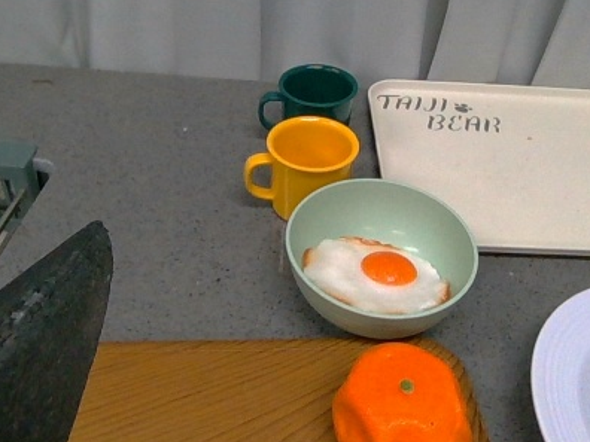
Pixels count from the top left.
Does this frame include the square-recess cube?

no

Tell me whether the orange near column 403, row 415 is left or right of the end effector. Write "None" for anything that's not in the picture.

I'm going with right.

